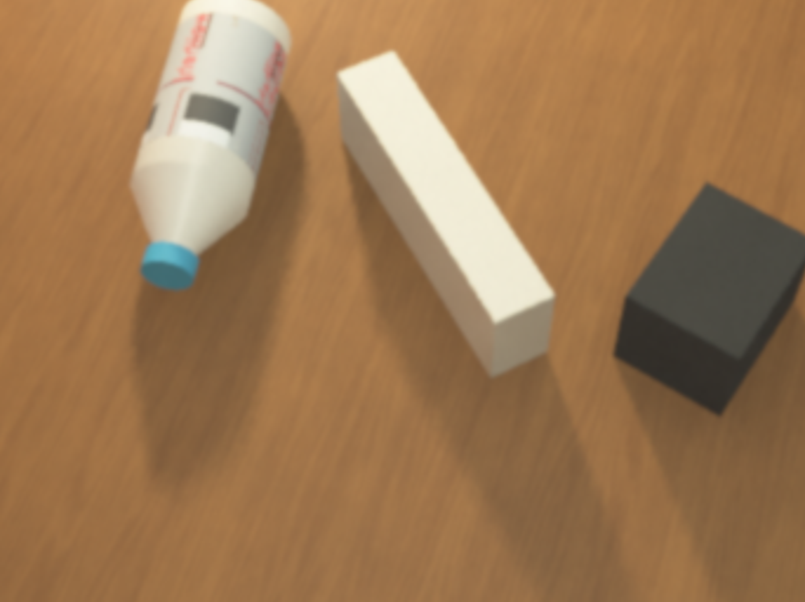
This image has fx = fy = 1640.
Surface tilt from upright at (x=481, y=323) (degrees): 1
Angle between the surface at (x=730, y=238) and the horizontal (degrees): 0
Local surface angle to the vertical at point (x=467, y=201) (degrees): 90
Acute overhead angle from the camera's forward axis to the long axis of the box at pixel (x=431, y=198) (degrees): 26
